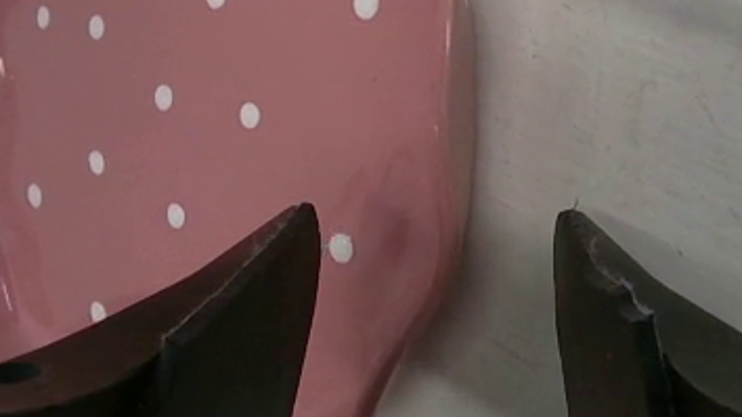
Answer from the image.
How much further along its pointing direction must the tool tip go to reach the level of the pink dotted scalloped plate located at (x=183, y=17)?
2.6 inches.

hand lined up w/ the pink dotted scalloped plate located at (x=183, y=17) to within 1.2 inches? Yes or no?
No.

